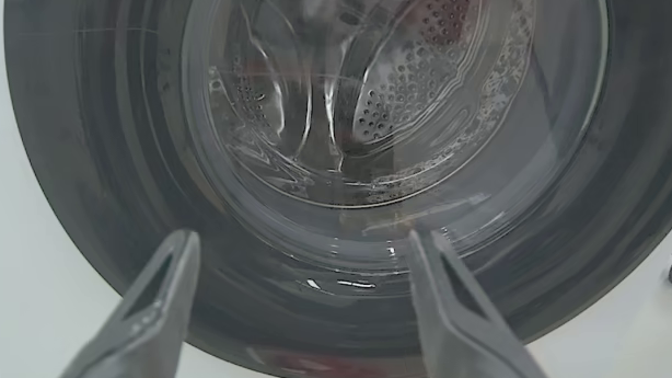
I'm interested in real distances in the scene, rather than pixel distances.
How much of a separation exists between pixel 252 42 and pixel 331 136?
95 mm

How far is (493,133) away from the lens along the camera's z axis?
1.450 feet

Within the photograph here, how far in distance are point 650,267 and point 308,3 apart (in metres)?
0.383

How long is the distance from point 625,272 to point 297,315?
0.273 metres

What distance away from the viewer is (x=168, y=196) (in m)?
0.372

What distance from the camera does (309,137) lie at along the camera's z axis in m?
0.421

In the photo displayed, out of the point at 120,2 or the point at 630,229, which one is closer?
the point at 120,2

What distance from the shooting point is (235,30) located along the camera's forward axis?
1.189 feet

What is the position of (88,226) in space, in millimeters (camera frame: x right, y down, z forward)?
(-169, 25, 354)

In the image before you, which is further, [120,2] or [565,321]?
[565,321]

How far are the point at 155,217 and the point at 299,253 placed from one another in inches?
4.51

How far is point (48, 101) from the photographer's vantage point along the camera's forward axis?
318mm

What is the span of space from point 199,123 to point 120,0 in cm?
9.6

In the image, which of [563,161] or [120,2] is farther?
[563,161]

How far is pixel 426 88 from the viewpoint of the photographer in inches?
16.62

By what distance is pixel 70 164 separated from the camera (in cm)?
33.8

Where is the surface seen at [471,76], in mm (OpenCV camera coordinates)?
(102, -85, 421)

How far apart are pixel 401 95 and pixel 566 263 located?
190 mm

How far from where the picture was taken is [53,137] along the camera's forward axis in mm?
327

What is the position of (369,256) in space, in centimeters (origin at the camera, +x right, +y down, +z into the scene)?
(2.7, 5.5, 43.4)

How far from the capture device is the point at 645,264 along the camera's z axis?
49.2 cm
